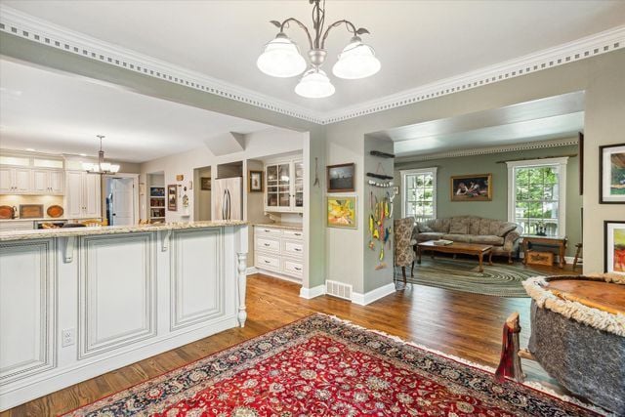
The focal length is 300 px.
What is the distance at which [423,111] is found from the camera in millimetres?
3320

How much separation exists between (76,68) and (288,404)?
2827mm

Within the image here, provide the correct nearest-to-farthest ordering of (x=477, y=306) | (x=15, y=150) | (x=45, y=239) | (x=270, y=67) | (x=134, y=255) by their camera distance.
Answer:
(x=270, y=67) → (x=45, y=239) → (x=134, y=255) → (x=477, y=306) → (x=15, y=150)

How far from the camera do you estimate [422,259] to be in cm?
693

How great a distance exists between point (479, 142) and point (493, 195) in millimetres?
1534

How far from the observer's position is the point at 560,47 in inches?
95.7

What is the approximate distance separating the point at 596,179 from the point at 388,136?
86.5 inches

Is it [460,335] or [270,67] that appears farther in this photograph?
[460,335]

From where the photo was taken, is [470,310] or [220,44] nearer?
[220,44]

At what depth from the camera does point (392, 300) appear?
13.2 ft

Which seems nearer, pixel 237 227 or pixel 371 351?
pixel 371 351

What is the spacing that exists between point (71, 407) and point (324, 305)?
8.50ft

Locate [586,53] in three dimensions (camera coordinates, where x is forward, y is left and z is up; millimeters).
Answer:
(2367, -2175, 1233)

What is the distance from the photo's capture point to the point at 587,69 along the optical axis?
238 cm

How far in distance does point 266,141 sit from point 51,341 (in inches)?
152

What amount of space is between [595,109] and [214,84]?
10.9 feet

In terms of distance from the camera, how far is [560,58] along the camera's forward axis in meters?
2.47

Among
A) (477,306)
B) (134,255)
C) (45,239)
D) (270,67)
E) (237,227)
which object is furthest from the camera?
(477,306)

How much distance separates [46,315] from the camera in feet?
6.81

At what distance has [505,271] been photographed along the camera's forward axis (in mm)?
5688

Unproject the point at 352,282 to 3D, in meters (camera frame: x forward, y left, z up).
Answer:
(4.06, -0.54, -1.01)

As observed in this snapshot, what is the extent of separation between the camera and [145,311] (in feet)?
8.38

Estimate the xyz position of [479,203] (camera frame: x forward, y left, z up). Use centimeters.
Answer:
(741, -414, 12)
